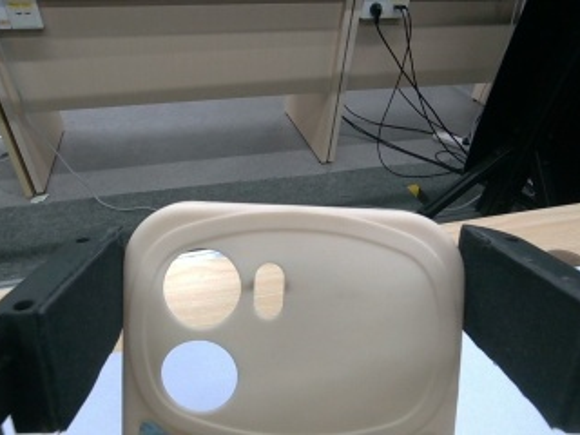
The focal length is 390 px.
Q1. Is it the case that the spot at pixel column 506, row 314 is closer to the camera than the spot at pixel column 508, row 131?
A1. Yes

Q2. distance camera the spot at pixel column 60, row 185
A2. It's 1.485 metres away.

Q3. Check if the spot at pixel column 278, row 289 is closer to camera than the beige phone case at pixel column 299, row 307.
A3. No

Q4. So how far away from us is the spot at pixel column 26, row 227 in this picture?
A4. It's roughly 1.289 metres from the lens.

